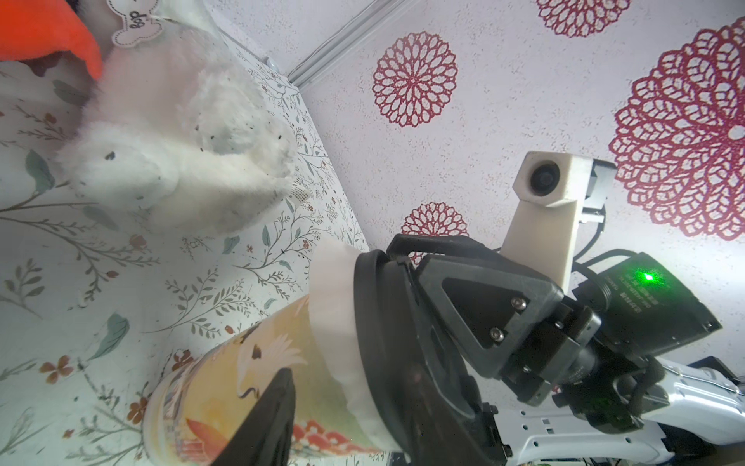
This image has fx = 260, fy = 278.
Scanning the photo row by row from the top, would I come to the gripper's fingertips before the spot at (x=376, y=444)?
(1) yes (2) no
(1) yes
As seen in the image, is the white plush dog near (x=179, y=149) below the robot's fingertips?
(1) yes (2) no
(2) no
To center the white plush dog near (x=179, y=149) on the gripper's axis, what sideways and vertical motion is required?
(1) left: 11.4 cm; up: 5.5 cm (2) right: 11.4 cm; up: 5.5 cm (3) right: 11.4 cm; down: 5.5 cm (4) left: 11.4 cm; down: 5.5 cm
(1) left: 11.4 cm; up: 5.5 cm
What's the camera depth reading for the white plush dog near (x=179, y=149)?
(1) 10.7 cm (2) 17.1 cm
(2) 17.1 cm
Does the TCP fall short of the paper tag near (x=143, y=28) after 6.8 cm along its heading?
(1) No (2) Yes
(2) Yes
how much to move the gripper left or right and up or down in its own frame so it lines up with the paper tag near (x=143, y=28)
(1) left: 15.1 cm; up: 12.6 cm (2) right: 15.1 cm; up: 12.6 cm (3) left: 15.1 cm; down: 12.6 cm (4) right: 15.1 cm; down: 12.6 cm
(1) left: 15.1 cm; up: 12.6 cm
